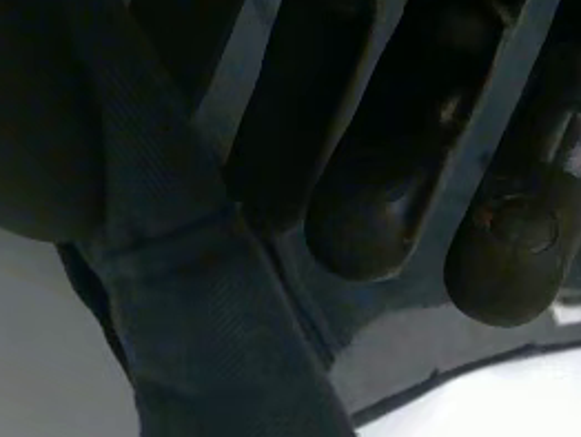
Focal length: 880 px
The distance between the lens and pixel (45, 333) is 18.9 cm.
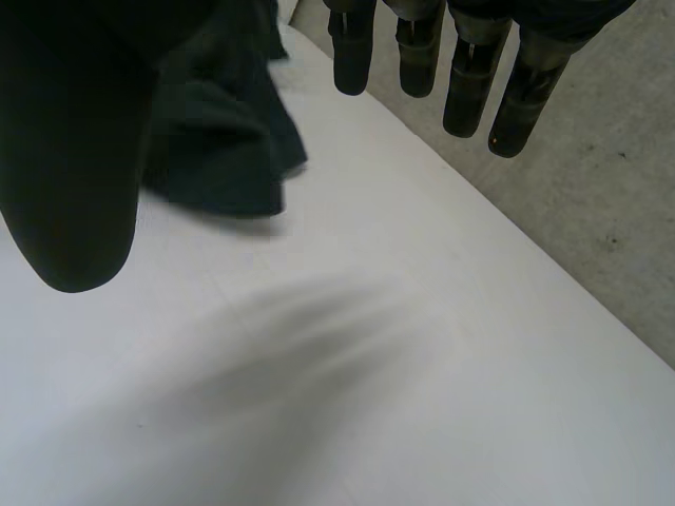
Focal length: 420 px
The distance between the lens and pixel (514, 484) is 26.9 cm.
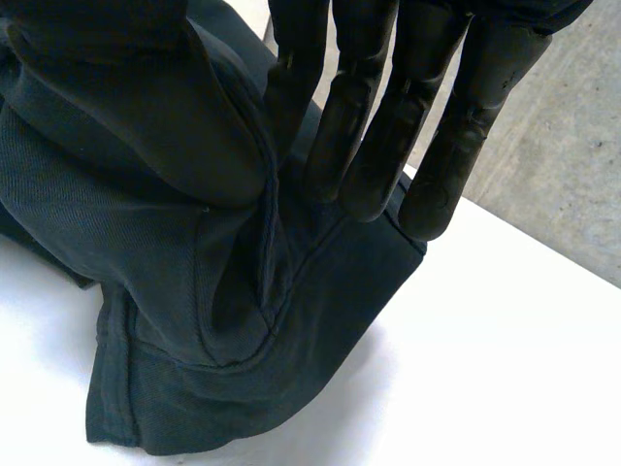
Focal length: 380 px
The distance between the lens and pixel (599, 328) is 36.1 cm.
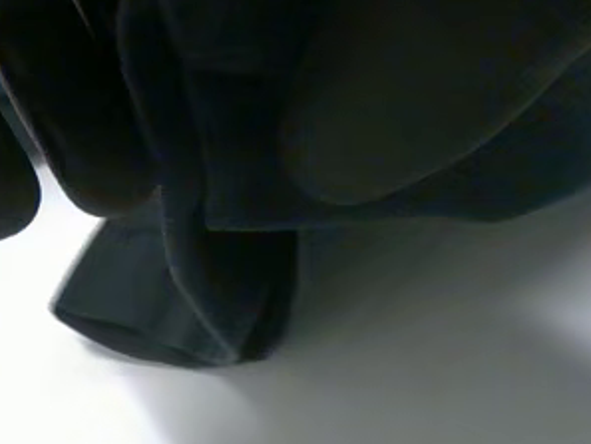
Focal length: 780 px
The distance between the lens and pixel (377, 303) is 21.1 cm.
